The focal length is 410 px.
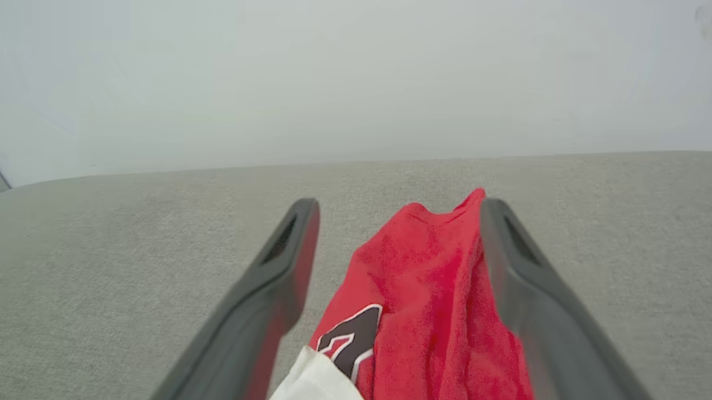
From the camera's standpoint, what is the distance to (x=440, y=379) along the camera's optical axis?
209 mm

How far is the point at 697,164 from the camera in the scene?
0.390 meters

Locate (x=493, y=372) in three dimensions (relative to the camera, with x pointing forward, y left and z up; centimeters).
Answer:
(21.7, -7.5, -9.4)

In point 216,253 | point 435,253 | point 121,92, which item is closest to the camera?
point 435,253

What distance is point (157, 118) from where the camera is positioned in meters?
0.774

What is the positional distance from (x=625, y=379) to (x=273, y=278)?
6.5 cm

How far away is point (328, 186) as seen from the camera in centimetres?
46.2

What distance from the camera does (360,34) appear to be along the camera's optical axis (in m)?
0.599

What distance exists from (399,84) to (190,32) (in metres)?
0.348

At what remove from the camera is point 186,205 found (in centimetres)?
48.2

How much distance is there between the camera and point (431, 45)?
0.582 m

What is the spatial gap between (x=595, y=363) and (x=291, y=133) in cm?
69.3

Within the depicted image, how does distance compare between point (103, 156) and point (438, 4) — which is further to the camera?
point (103, 156)

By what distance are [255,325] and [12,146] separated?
1108mm

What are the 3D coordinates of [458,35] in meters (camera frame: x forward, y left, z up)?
(0.565, -0.148, 0.239)

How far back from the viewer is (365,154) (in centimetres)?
71.0

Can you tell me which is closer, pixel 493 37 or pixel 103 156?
pixel 493 37

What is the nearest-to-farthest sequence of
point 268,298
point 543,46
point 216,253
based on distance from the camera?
point 268,298 → point 216,253 → point 543,46

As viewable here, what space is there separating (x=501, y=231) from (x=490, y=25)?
54.5cm

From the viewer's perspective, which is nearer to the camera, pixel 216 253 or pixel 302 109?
pixel 216 253

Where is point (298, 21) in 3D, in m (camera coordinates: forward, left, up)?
(0.610, 0.086, 0.271)

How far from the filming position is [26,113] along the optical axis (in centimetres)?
84.6

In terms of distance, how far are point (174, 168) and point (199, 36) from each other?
0.284 meters
